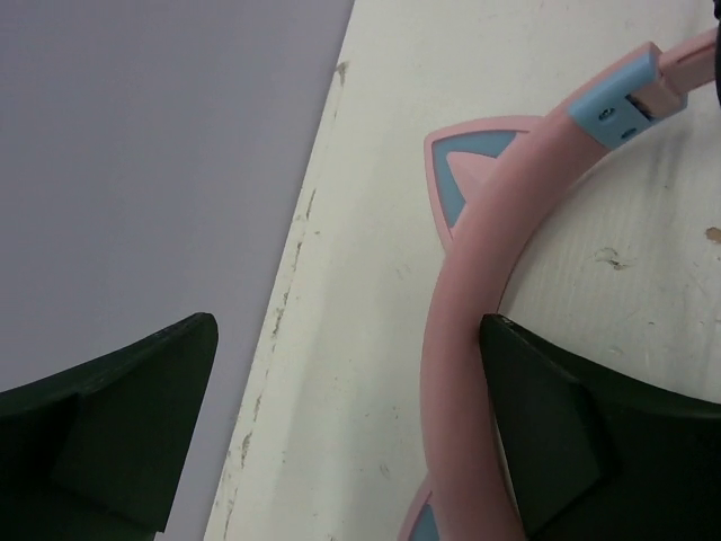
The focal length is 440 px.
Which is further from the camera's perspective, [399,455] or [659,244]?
[399,455]

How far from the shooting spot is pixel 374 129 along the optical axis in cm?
22.9

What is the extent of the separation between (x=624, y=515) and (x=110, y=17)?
0.243 m

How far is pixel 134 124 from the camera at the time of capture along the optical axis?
199mm

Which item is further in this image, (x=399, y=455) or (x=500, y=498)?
(x=399, y=455)

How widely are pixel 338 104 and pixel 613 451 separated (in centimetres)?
23.1

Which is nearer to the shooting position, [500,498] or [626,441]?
[626,441]

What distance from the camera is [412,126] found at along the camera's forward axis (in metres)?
0.210

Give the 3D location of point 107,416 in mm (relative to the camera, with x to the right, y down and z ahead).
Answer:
(-52, 28, 89)

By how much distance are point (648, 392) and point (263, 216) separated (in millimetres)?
210

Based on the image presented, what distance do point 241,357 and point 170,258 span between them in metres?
0.072

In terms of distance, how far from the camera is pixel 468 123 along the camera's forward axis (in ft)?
0.519

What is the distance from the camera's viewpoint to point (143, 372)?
4.07 inches

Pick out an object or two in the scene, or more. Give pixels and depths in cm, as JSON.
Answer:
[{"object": "pink headband", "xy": [472, 283], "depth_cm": 14.7}, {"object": "back wall", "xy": [148, 169], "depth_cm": 20.6}, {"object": "cat ear", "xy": [468, 169], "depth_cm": 15.4}]

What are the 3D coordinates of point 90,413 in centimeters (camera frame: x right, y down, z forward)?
(-5.2, 2.6, 8.3)

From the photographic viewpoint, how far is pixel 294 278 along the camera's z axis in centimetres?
24.8

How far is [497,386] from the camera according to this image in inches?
5.19

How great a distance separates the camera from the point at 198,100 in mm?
216
